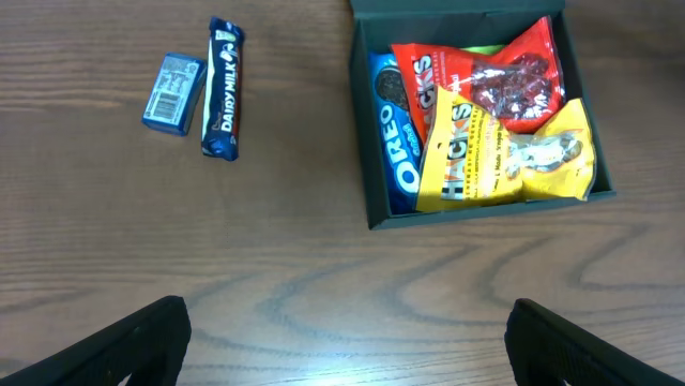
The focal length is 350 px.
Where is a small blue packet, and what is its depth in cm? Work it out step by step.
Location: (227, 38)
Endpoints: (207, 88), (240, 89)
Size in pixels = √((240 - 207)² + (89 - 88)²) = 33 px
Actual size ≈ 3.3 cm
Depth = focal length · actual size / size in pixels = 350 · 3.3 / 33 = 35.0 cm
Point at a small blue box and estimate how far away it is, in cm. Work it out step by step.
Location: (167, 116)
Endpoints: (163, 131), (187, 55)
Size in pixels = √((187 - 163)² + (131 - 55)²) = 80 px
Actual size ≈ 8.0 cm
Depth = focal length · actual size / size in pixels = 350 · 8.0 / 80 = 35.0 cm
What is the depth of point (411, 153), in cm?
32.0
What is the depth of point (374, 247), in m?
0.344
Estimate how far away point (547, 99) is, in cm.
32.1
